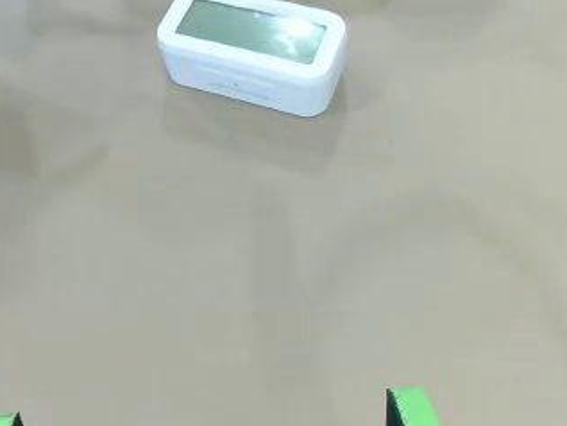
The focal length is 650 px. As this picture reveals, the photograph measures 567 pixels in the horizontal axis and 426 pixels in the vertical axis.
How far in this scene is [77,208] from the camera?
46.2 centimetres

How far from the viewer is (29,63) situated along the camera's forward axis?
52.7cm

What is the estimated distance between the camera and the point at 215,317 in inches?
16.73

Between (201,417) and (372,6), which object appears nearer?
(201,417)

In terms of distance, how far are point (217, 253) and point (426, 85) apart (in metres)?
0.213

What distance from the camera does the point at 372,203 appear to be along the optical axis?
0.459 meters

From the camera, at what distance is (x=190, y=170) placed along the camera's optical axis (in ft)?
1.555

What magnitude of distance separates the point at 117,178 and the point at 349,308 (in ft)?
0.642

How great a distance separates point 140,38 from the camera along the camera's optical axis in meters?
0.533

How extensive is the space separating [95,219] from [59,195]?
0.122 ft

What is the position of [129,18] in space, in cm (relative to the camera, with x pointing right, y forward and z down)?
(-13.2, 54.4, -17.2)

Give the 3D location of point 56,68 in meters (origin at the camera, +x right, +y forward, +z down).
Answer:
(-0.191, 0.522, -0.125)

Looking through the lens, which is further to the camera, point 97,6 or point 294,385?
point 97,6

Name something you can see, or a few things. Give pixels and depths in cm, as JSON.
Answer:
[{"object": "clock", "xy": [251, 49], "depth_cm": 46.4}]

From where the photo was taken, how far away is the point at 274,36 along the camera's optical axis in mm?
468

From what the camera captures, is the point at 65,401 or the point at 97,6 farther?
the point at 97,6

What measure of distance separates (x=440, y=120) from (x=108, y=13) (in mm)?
302

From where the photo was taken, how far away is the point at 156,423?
39.4cm
